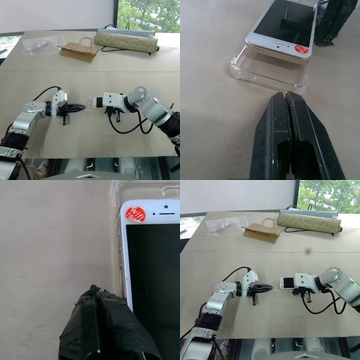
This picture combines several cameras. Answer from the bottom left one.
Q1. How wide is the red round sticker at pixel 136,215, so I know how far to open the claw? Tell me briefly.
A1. Edge to edge, the red round sticker at pixel 136,215 spans 1.2 cm.

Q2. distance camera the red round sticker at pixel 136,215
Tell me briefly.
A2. The camera is separated from the red round sticker at pixel 136,215 by 10.4 cm.

